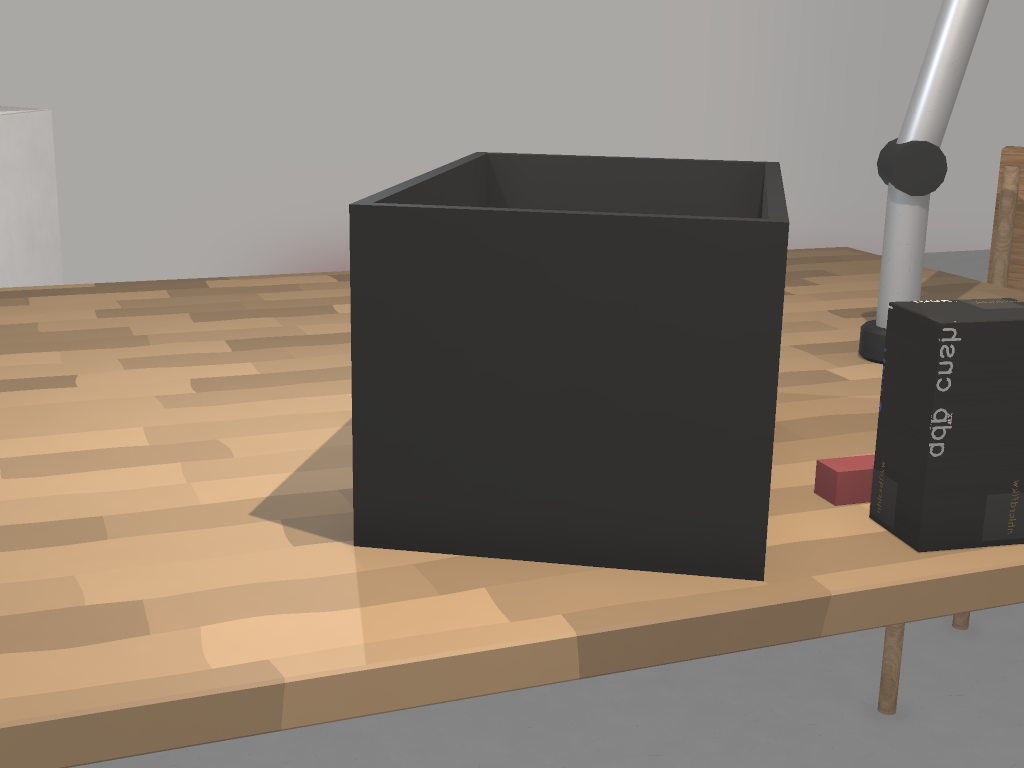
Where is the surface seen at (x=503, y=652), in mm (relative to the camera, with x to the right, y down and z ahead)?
(-5, 146, 724)

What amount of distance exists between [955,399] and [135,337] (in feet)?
2.93

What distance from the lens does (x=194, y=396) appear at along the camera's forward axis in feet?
3.92

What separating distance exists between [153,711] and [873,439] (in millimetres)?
664

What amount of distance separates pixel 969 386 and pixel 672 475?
0.662 feet

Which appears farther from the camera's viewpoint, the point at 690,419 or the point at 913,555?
the point at 913,555

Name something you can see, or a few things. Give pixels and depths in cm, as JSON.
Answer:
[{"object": "box", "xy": [951, 425], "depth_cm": 84.3}]

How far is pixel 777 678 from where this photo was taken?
7.148 feet

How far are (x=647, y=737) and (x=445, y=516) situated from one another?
1.26 meters

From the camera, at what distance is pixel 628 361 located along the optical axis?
2.602ft

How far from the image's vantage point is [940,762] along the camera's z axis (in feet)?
6.35

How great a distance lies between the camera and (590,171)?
44.74 inches

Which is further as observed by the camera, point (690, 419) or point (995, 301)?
point (995, 301)

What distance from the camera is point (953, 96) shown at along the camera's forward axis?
130.1 centimetres

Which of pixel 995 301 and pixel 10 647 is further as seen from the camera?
pixel 995 301

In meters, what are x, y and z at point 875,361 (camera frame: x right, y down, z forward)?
(0.373, -0.023, 1.362)

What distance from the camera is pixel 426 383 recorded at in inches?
32.26

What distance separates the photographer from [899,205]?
1327mm
